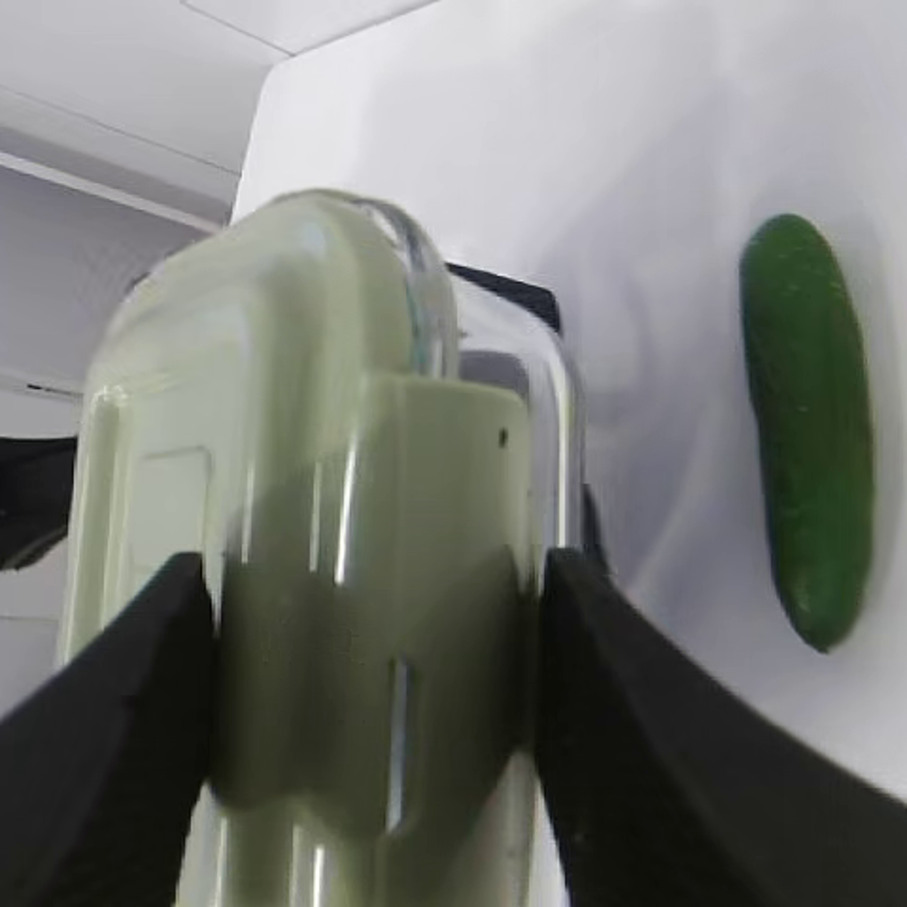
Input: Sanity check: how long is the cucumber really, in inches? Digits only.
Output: 6.8
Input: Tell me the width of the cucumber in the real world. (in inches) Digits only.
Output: 1.7
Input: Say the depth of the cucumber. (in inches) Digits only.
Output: 14.2
